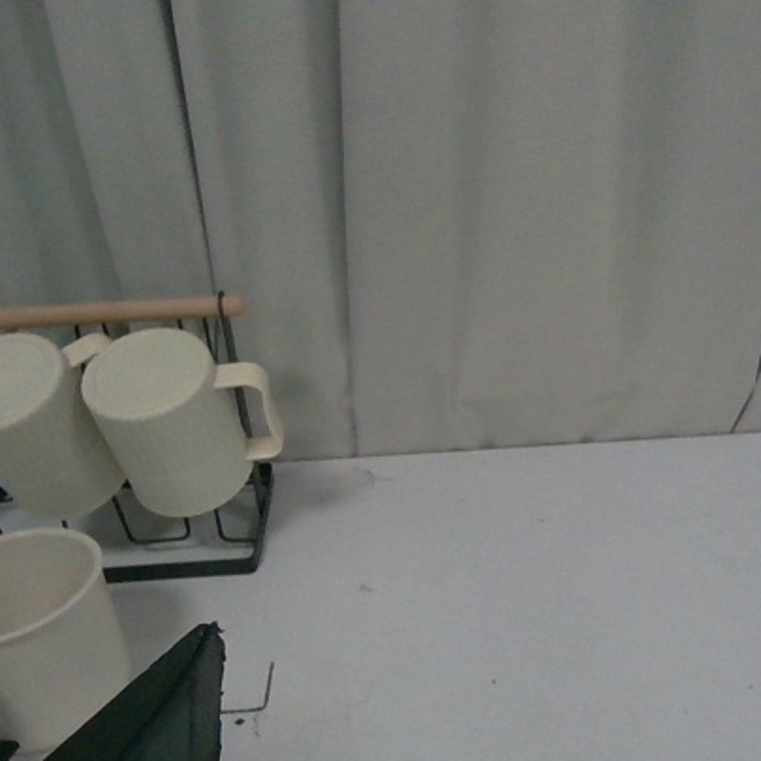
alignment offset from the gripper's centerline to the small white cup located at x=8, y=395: left: 10.0 inches, down: 4.3 inches
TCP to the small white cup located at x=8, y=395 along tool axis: 12.1 inches
